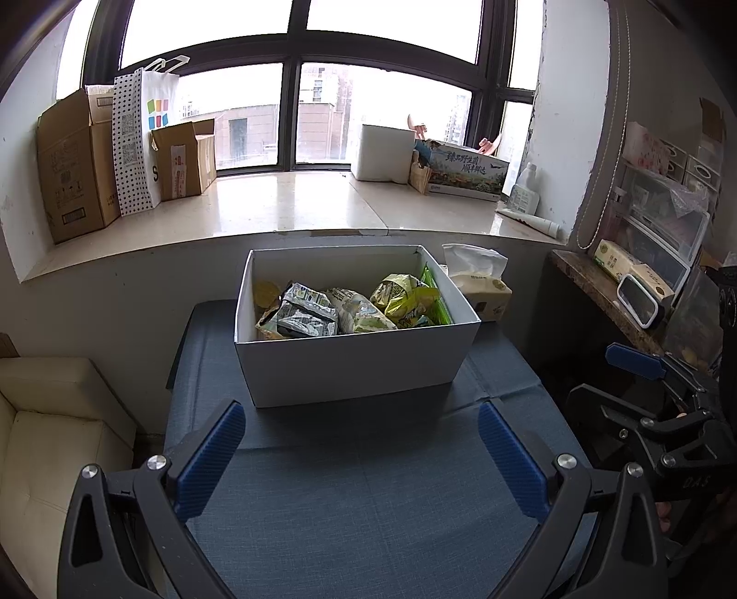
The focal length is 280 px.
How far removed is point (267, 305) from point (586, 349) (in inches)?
55.59

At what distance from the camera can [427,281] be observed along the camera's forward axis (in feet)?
1.42

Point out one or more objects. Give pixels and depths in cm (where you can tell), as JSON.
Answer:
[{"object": "window sill", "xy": [286, 207]}, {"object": "cream seat", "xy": [50, 433]}, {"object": "white box", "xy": [354, 363], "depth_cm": 32.1}, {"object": "shelf", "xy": [607, 295]}, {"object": "tissue pack", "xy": [482, 287], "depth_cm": 47.6}, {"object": "blue cloth", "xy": [368, 497], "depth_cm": 26.8}]

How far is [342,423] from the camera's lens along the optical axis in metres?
0.34

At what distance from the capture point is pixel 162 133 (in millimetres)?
459

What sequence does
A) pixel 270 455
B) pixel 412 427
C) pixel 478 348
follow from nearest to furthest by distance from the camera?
pixel 270 455
pixel 412 427
pixel 478 348

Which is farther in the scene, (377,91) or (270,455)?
(377,91)

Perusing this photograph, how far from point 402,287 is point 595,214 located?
0.67 meters

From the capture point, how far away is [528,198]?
2.273 feet

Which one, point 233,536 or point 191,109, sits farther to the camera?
point 191,109

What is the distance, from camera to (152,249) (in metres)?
0.39

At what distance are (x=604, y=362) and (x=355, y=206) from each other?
50.73 inches

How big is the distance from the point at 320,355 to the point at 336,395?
82 mm

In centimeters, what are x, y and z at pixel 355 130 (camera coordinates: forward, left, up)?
(78.8, 2.8, 62.7)

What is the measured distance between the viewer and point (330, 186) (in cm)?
69.9

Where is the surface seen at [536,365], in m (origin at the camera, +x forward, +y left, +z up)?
(1.037, -0.739, -0.195)

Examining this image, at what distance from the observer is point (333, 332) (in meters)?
0.37

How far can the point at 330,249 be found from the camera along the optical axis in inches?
17.37
